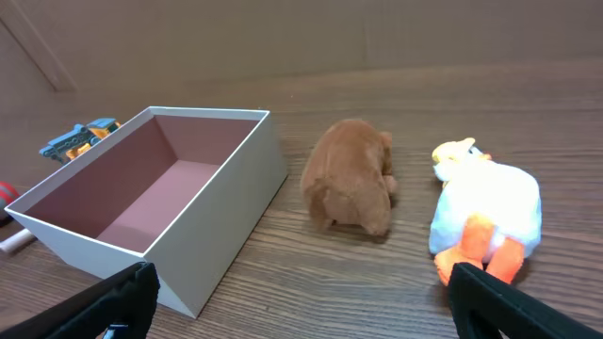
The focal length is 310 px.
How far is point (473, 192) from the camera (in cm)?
21.1
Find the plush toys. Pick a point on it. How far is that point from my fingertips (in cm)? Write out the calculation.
Where the fingertips would meet: pixel (298, 280), depth ~ 9.5 cm
Plush toys: pixel (351, 186), depth ~ 25.6 cm
Forward = object depth - fingertip depth = 25.6 - 9.5 = 16.1 cm
Right of the fingertips ~ 4.5 cm
Down from the fingertips ~ -1.9 cm
Total distance = sqrt(forward**2 + right**2 + down**2) = sqrt(16.1**2 + 4.5**2 + (-1.9)**2) = 16.8 cm
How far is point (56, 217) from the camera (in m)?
0.30
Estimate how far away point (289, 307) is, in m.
0.25
